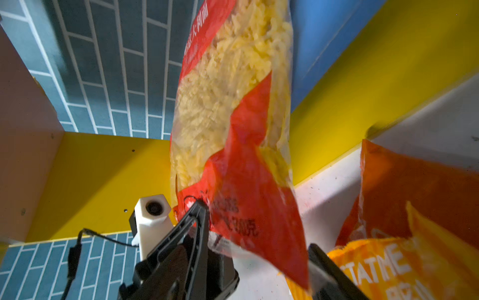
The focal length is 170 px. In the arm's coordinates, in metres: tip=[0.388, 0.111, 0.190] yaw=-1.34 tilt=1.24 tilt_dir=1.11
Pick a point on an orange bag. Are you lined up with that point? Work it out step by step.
Orange bag: pixel (439, 189)
Spot straight below the gripper: (377, 230)
Error right in the picture ≈ 0.040 m
Error up in the picture ≈ 0.033 m
Picture right, in the arm's axes = (cos(yaw), sin(yaw)) = (cos(-1.34), sin(-1.34)) = (0.229, -0.973)
Picture up, in the arm's axes = (-sin(yaw), cos(yaw)) = (0.973, 0.229)
Move = error right · picture right + error up · picture up = 0.040 · (0.229, -0.973) + 0.033 · (0.973, 0.229) = (0.041, -0.031) m
Target = tip + move = (0.388, 0.111) + (0.041, -0.031) = (0.429, 0.080) m
Distance to move = √(0.041² + (-0.031)²) = 0.051 m
Lined up (within 0.02 m)? 0.051 ≥ 0.02, so no
